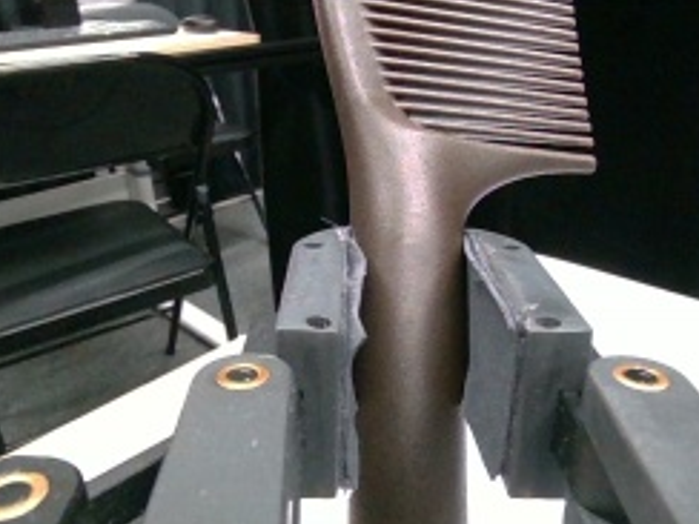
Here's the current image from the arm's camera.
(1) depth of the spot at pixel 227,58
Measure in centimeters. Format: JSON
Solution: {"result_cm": 109.6}
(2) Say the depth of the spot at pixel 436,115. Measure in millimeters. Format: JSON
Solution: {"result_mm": 110}
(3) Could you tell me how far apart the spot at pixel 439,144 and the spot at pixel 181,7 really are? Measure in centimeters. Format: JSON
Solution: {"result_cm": 209.8}
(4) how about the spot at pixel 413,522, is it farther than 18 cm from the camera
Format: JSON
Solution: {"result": false}
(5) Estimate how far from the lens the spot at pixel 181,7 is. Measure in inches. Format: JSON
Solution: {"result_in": 77.9}
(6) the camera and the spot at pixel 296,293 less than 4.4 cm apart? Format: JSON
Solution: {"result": false}
